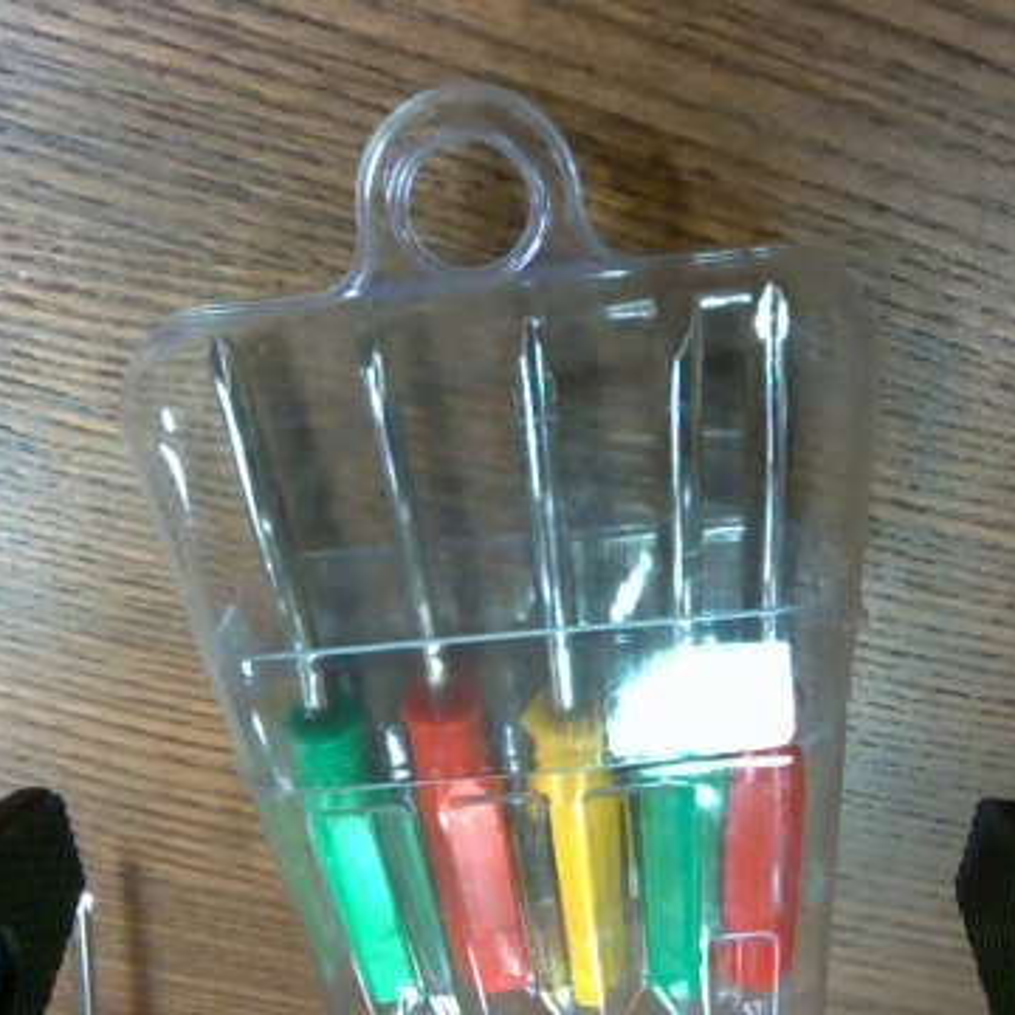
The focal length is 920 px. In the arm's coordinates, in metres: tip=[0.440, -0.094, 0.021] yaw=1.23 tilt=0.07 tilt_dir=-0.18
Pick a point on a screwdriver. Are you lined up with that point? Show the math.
Screwdriver: at (446, 709)
Where the gripper would land: (519, 685)
Offset right in the picture ≈ -0.009 m
Offset up in the picture ≈ -0.003 m
Picture right, in the arm's axes = (cos(yaw), sin(yaw)) = (cos(1.23), sin(1.23)) = (0.334, 0.942)
Picture up, in the arm's axes = (-sin(yaw), cos(yaw)) = (-0.942, 0.334)
Move = offset right · picture right + offset up · picture up = -0.009 · (0.334, 0.942) + (-0.003) · (-0.942, 0.334) = (0.000, -0.009) m
Goal = tip + move = (0.440, -0.094) + (0.000, -0.009) = (0.440, -0.103) m
Length of the move = √(0.000² + (-0.009)²) = 0.009 m
Lined up (within 0.02 m)? 0.009 < 0.02, so yes
